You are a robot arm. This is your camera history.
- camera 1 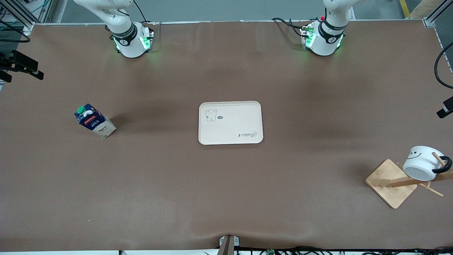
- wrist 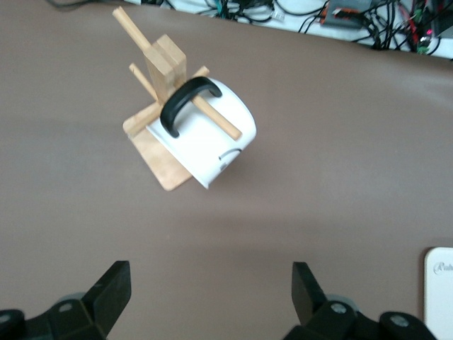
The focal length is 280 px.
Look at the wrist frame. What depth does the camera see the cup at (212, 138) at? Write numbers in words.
twenty-seven centimetres
